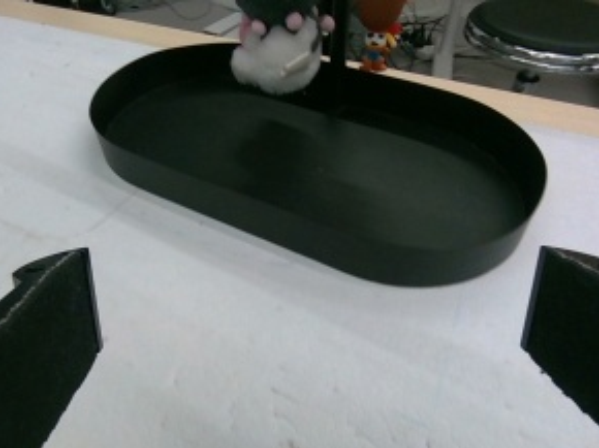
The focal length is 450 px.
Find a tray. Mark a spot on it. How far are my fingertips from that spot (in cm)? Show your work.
Where the fingertips would meet: at (297, 273), depth ≈ 11.2 cm
Tray: at (401, 265), depth ≈ 21.7 cm
Forward = object depth - fingertip depth = 21.7 - 11.2 = 10.5 cm
Right of the fingertips ≈ 5.9 cm
Down from the fingertips ≈ 0.2 cm
Straight-line distance = sqrt(forward^2 + right^2 + down^2) = sqrt(10.5^2 + 5.9^2 + 0.2^2) = 12.0 cm
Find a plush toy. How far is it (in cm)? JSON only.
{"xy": [273, 52], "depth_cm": 28.9}
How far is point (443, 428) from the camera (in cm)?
17.8
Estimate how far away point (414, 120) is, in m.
0.322
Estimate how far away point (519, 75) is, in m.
1.005
